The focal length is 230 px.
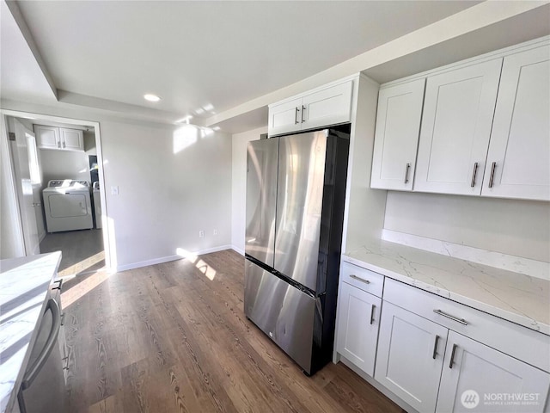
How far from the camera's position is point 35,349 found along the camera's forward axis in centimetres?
82

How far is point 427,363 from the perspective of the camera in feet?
4.21

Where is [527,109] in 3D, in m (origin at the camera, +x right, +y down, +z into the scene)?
(1.33, -0.51, 1.19)

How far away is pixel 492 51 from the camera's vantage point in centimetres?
127

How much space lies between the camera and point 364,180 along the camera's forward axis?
176 cm

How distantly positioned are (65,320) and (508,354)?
3370 millimetres

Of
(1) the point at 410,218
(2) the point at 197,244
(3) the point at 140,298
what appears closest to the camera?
(1) the point at 410,218

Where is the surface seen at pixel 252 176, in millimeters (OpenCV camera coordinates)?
(-212, -276, 2092)

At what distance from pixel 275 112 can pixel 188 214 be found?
2475 millimetres

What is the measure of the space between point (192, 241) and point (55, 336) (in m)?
3.09

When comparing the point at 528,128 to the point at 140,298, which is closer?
the point at 528,128

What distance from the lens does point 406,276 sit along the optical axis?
1.33m

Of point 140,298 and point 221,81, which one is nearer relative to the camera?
point 221,81

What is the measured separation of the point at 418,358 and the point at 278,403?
925mm

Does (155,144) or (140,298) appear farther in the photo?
(155,144)

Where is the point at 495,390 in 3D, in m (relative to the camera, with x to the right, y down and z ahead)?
(1.05, 0.87, 1.07)

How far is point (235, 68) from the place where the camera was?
1.84 meters

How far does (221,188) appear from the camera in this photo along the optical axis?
13.6 feet

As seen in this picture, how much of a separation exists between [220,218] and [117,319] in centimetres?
224

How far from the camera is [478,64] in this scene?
4.34ft

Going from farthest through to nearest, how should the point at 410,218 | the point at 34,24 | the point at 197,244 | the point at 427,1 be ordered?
the point at 197,244
the point at 410,218
the point at 34,24
the point at 427,1

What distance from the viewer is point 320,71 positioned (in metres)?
1.85

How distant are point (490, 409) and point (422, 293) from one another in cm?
55
